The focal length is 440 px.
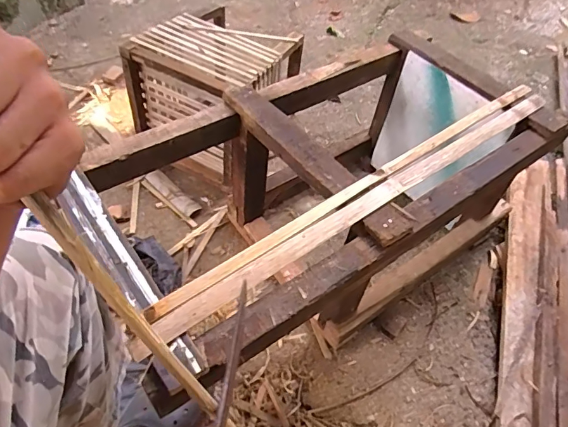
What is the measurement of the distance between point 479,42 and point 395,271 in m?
1.273

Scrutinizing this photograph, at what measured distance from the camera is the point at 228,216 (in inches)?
42.54

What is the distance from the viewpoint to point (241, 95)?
2.671 feet

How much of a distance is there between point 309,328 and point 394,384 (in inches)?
7.61

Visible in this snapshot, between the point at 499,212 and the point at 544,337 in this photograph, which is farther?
the point at 499,212

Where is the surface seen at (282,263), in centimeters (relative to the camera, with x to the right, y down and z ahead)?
(-0.2, 6.6, 57.3)

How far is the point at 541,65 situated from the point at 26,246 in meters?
1.828

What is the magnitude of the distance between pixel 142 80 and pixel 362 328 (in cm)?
78.7

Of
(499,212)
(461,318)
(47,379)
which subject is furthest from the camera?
(499,212)

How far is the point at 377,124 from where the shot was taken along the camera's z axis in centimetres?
116.9

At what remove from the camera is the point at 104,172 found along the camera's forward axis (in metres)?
0.709

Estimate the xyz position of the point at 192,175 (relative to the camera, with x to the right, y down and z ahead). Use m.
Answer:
(-0.242, -0.100, 1.154)

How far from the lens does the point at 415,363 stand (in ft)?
2.887

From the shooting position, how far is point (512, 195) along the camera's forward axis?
43.81 inches

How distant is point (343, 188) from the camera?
0.673m

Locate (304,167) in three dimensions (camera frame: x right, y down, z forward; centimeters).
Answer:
(3.3, -7.4, 71.3)

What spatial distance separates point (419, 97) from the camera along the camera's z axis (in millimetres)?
1018

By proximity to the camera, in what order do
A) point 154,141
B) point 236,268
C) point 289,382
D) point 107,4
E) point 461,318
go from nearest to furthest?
point 236,268 → point 154,141 → point 289,382 → point 461,318 → point 107,4

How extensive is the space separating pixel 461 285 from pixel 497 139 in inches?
13.75

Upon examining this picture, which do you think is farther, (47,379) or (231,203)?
(231,203)

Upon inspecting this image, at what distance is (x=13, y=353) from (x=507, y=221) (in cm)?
107.1

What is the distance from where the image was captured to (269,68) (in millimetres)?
1038

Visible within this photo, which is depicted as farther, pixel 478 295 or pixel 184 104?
pixel 184 104
